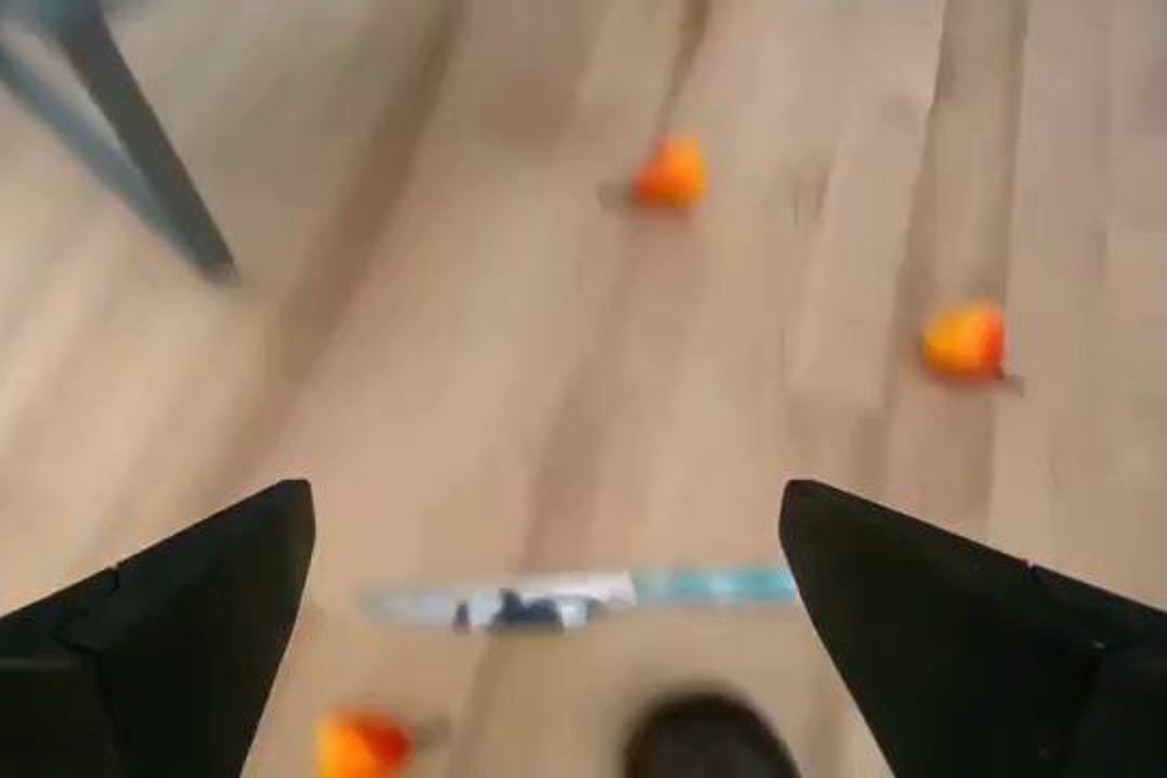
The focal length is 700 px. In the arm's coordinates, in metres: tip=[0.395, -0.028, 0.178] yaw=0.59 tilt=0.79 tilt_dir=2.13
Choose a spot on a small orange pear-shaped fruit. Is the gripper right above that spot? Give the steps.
Small orange pear-shaped fruit: at (668, 186)
Going straight down, the gripper lands at: (500, 645)
Error right in the image ≈ 0.083 m
Error up in the image ≈ 0.208 m
Image right, in the arm's axes = (cos(yaw), sin(yaw)) = (cos(0.59), sin(0.59)) = (0.831, 0.556)
Image up, in the arm's axes = (-sin(yaw), cos(yaw)) = (-0.556, 0.831)
Move = error right * image right + error up * image up = 0.083 * (0.831, 0.556) + 0.208 * (-0.556, 0.831) = (-0.047, 0.219) m
New position = tip + move = (0.395, -0.028) + (-0.047, 0.219) = (0.348, 0.191) m
Length of the move = sqrt((-0.047)^2 + 0.219^2) = 0.224 m
Lined up (within 0.02 m)? 0.224 >= 0.02, so no
